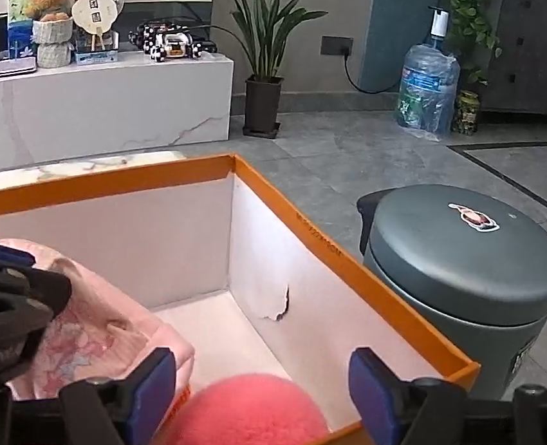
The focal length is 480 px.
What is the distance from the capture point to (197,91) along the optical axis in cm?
162.7

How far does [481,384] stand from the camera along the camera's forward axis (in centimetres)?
49.8

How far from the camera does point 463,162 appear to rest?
190.1 centimetres

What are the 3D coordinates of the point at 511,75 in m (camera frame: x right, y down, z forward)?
(1.258, -0.785, 2.248)

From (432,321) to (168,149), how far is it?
135.7cm

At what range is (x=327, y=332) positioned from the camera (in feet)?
0.807

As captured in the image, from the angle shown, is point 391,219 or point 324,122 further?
point 324,122

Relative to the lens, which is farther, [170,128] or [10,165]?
[170,128]

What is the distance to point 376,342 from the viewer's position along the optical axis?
0.697 feet

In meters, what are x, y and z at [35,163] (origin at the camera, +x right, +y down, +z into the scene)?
(-0.794, -0.203, 1.472)

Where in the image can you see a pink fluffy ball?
[247, 429]

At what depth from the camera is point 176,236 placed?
329 millimetres

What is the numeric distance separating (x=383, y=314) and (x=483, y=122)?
8.595 feet

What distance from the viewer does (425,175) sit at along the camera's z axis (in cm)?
171.8

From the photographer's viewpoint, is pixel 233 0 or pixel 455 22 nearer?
pixel 233 0

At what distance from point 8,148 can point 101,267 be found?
1.350 m

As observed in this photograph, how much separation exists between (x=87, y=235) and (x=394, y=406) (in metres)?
0.250

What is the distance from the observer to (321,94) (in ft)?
7.211
